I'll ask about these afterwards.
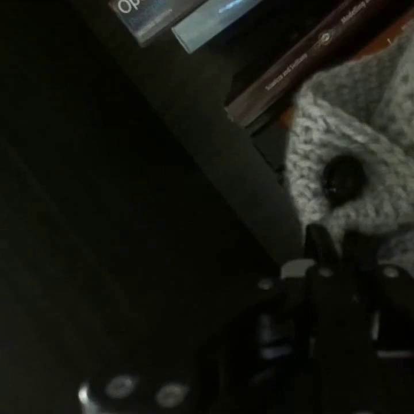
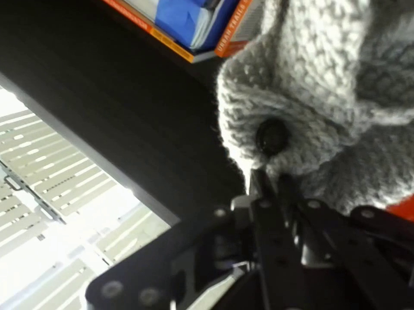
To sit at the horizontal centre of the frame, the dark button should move left.
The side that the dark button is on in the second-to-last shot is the right.
